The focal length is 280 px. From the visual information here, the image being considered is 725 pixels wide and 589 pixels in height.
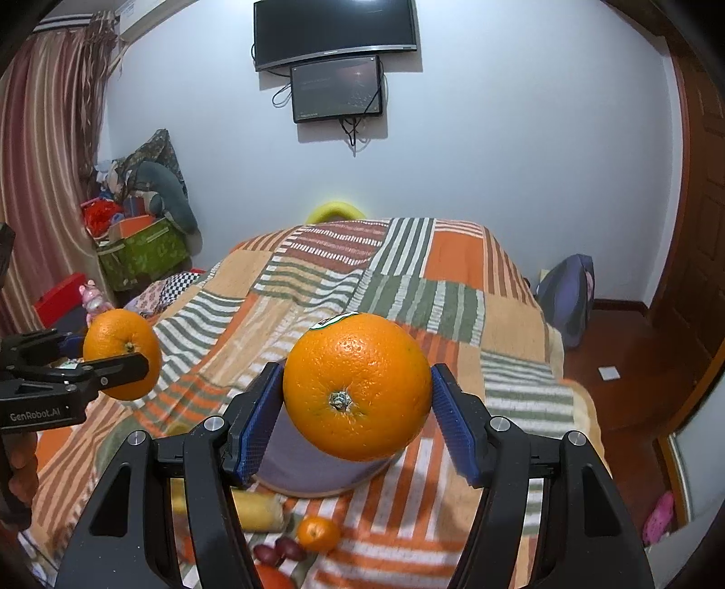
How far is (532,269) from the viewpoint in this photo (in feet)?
4.165

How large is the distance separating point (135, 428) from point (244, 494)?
0.202 metres

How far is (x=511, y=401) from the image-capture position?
0.892ft

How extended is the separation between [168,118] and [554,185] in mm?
2116

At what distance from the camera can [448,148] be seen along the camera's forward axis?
1057mm

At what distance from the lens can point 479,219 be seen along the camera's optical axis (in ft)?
3.938

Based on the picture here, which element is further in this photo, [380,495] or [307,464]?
[307,464]

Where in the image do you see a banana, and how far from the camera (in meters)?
(258, 512), 0.166 meters

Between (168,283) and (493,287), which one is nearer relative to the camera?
(493,287)

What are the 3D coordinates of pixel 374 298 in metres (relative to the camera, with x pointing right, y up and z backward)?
(0.034, 0.004, -0.461)

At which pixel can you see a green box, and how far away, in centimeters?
(145, 254), 118.0 centimeters

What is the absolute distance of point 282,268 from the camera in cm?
52.2

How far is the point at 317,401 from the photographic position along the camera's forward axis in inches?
3.79

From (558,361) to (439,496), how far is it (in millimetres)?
357

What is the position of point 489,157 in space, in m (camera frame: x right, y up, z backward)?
(0.603, 0.639, -1.035)

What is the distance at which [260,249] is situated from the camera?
56.6 centimetres

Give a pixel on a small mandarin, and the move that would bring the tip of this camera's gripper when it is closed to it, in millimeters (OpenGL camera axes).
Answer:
(317, 533), offset (-29, -142, -30)

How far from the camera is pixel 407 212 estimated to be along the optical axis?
125.5 centimetres

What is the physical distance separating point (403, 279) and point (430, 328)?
4.69 inches

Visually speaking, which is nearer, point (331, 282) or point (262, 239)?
point (331, 282)
